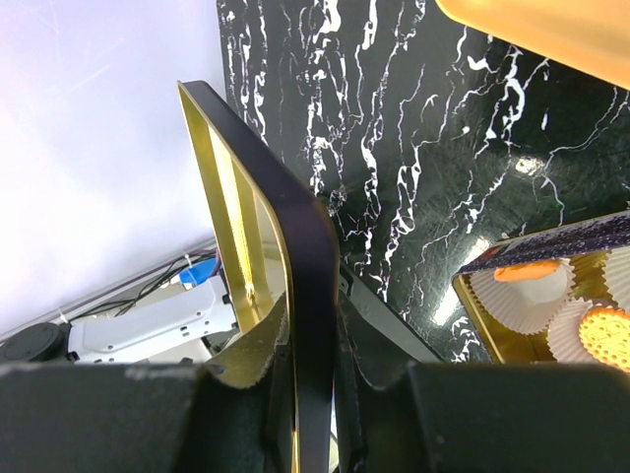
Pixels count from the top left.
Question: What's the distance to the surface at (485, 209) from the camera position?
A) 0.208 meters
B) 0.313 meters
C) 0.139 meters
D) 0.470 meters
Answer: B

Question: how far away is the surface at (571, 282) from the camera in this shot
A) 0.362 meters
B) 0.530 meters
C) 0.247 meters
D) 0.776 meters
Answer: C

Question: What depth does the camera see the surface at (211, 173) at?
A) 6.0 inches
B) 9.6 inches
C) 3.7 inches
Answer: B

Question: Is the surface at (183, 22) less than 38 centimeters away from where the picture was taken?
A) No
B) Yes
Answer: A

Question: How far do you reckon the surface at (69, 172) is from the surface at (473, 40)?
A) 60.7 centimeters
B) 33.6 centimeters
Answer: A

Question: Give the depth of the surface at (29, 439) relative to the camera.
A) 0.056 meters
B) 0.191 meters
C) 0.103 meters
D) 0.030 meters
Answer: D

